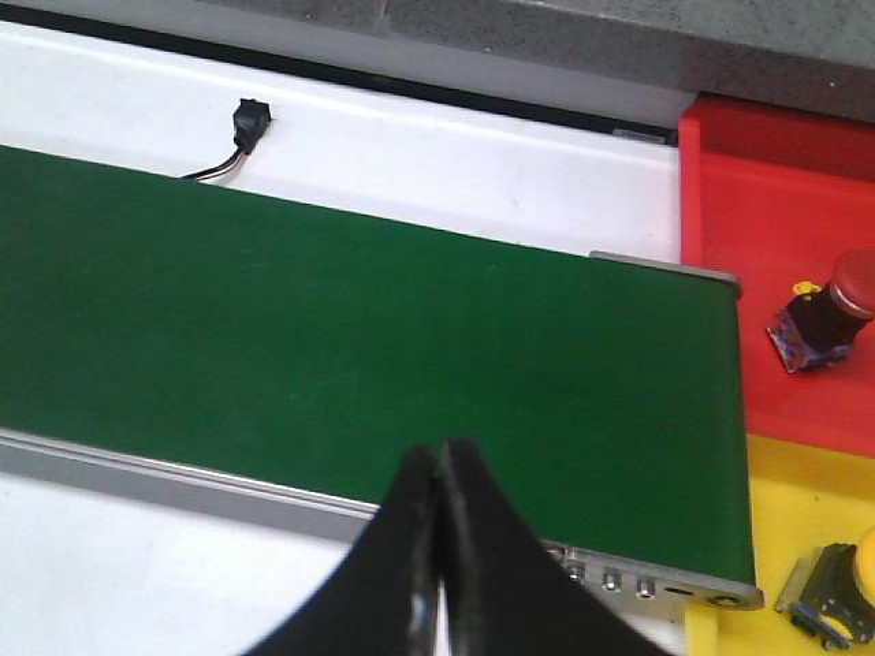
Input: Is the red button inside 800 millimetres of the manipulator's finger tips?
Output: yep
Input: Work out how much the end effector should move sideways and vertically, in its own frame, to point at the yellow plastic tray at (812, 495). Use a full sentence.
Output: The alignment correction needed for the yellow plastic tray at (812, 495) in the gripper's own frame is 196 millimetres right and 146 millimetres down.
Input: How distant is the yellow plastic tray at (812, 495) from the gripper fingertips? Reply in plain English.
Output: Straight-line range from the fingertips to the yellow plastic tray: 319 millimetres.
